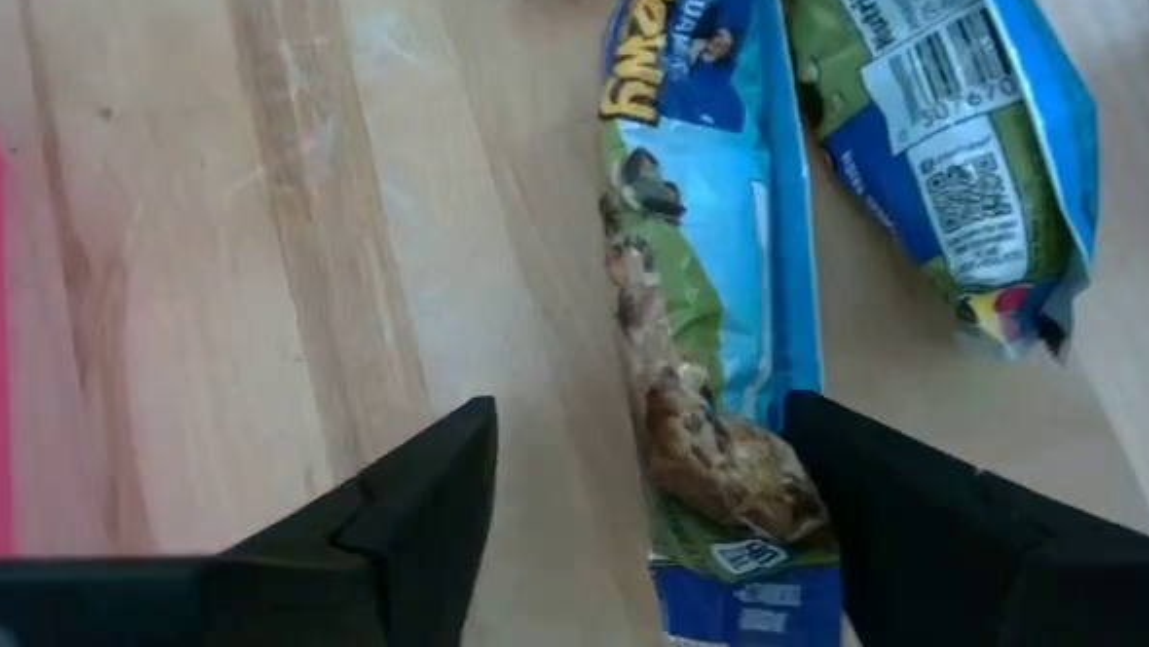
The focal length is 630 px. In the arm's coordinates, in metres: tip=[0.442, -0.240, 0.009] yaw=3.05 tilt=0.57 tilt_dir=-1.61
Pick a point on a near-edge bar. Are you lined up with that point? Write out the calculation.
Near-edge bar: pixel (711, 316)
Going straight down, the gripper lands at: (637, 414)
Error right in the image ≈ 0.010 m
Error up in the image ≈ 0.013 m
Image right, in the arm's axes = (cos(yaw), sin(yaw)) = (cos(3.05), sin(3.05)) = (-0.996, 0.091)
Image up, in the arm's axes = (-sin(yaw), cos(yaw)) = (-0.091, -0.996)
Move = error right × image right + error up × image up = 0.010 × (-0.996, 0.091) + 0.013 × (-0.091, -0.996) = (-0.011, -0.012) m
Goal = tip + move = (0.442, -0.240) + (-0.011, -0.012) = (0.431, -0.252) m
Length of the move = √((-0.011)² + (-0.012)²) = 0.016 m
Lined up (within 0.02 m)? 0.016 < 0.02, so yes
